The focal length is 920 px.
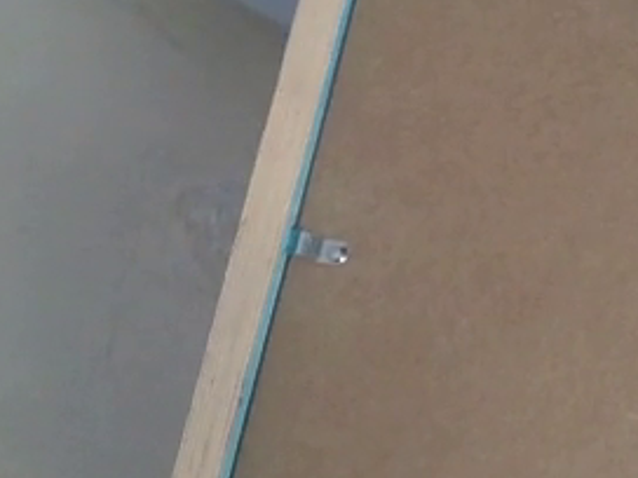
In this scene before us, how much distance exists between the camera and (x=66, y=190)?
427mm

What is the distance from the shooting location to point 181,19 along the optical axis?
1.790 feet

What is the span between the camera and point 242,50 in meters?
0.566

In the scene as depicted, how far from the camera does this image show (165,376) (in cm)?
40.7

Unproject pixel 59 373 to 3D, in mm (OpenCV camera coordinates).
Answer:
(-108, 56, 375)

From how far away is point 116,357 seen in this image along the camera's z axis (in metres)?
0.397

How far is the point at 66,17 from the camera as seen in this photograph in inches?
19.19

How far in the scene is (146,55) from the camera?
0.511 metres

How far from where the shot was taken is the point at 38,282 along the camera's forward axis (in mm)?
392

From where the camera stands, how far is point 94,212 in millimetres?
431
